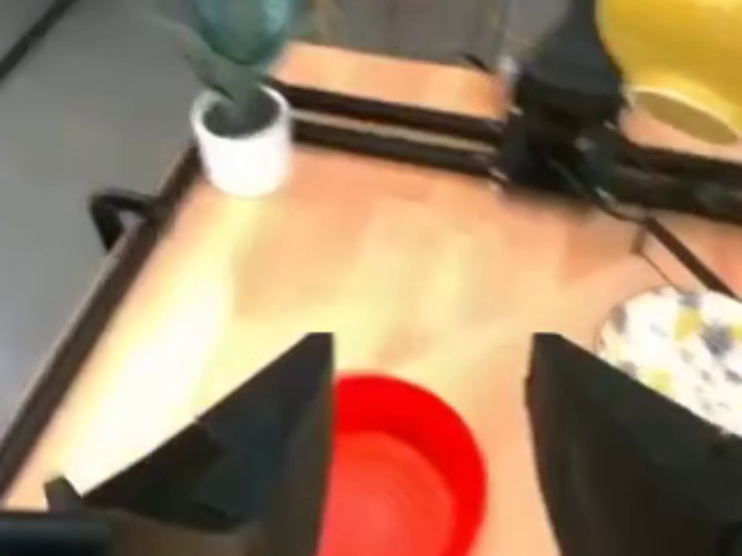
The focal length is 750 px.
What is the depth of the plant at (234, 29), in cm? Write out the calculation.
Physical size ≈ 9.8 cm
Opposite edges: (192, 29), (296, 29)
Apparent size = 296 − 192 = 104 px
Depth = focal length × physical size / apparent size = 750 × 9.8 / 104 = 70.7 cm
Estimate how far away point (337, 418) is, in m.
0.419
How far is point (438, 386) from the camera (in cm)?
47.6
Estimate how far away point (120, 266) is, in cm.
70.8
